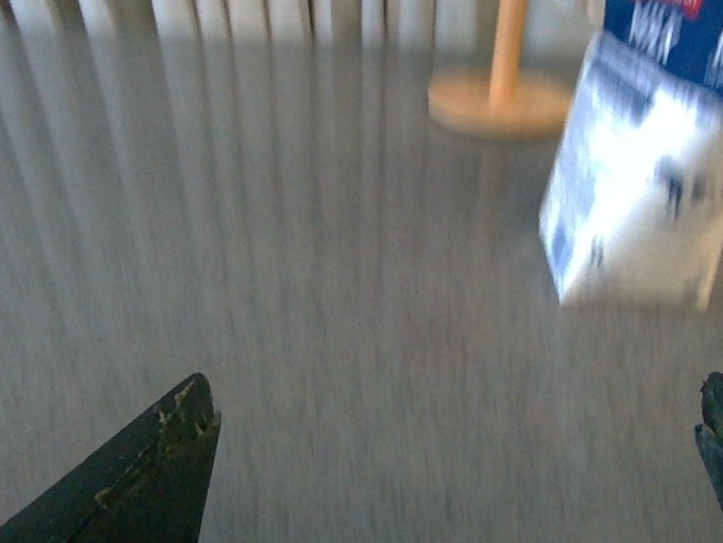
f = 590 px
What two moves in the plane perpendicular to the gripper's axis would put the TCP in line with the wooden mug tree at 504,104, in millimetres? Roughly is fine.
Right 83 millimeters and down 63 millimeters.

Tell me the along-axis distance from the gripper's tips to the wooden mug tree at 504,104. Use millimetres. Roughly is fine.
Around 410 millimeters.

